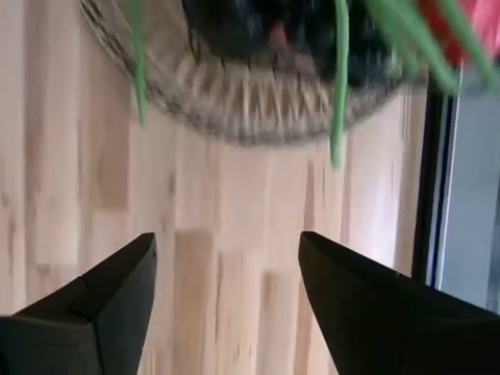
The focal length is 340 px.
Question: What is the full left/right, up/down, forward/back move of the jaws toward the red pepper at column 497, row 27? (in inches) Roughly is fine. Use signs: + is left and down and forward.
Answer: -7, -3, 5

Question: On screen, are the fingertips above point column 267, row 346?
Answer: yes

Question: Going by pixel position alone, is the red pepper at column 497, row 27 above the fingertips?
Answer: yes

